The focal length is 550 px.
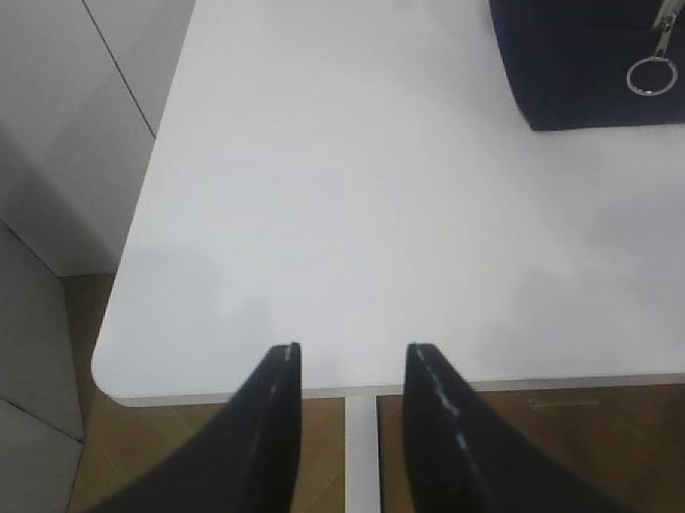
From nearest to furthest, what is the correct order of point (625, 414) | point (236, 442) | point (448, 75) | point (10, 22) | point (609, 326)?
1. point (236, 442)
2. point (609, 326)
3. point (448, 75)
4. point (10, 22)
5. point (625, 414)

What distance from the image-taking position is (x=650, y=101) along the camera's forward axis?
0.392 metres

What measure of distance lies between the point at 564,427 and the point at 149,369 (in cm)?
90.9

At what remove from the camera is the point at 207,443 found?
0.080m

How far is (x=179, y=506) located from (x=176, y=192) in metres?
0.393

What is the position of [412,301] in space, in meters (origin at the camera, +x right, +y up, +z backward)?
(0.045, -0.029, -0.355)

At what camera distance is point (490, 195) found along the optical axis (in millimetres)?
396

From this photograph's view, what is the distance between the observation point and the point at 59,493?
3.317 feet

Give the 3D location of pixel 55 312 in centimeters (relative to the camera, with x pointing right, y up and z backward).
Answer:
(-61.1, -11.9, -118.7)

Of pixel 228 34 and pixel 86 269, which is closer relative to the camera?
pixel 228 34

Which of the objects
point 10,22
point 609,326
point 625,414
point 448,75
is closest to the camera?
point 609,326

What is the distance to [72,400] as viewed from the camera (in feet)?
3.758

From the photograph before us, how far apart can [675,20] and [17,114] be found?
0.873m

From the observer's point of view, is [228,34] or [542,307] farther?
[228,34]

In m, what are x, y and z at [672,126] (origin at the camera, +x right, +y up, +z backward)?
(0.247, 0.098, -0.414)

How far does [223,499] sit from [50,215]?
44.61 inches

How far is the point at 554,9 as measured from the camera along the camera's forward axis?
0.343m

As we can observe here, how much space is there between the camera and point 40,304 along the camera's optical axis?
1.126m

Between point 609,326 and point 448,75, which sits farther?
point 448,75

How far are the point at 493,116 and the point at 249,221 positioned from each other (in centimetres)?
21.2

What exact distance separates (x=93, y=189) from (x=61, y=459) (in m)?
0.504

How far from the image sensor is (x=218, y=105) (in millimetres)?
488

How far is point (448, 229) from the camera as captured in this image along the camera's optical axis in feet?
1.259
